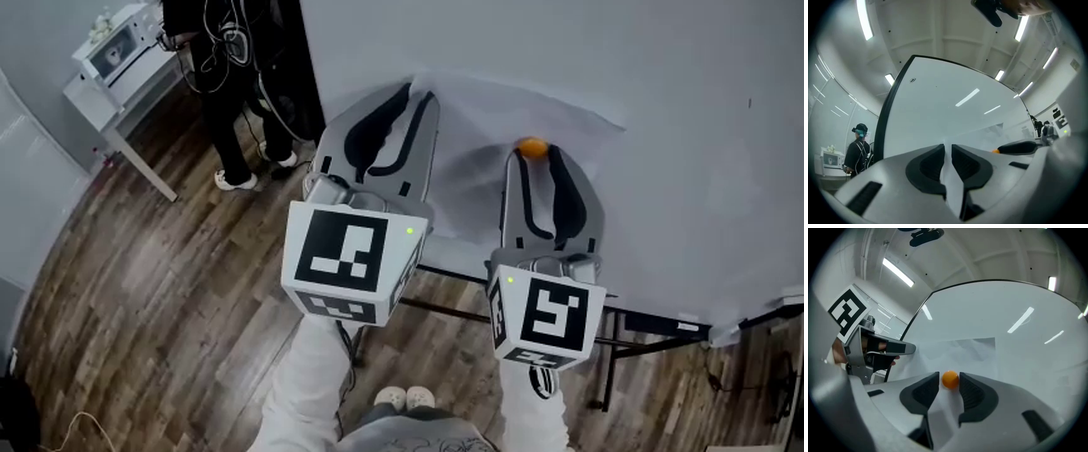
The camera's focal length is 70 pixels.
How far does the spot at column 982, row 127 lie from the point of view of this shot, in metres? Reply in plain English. Depth: 0.150 m.
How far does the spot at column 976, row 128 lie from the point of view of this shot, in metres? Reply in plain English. Depth: 0.146 m.
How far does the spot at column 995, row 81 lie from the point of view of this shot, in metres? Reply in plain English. Depth: 0.389 m.
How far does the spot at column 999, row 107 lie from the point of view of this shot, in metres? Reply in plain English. Depth: 0.236 m.
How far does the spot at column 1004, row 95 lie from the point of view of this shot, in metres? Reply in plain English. Depth: 0.325 m.
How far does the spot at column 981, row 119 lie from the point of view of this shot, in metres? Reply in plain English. Depth: 0.166 m.
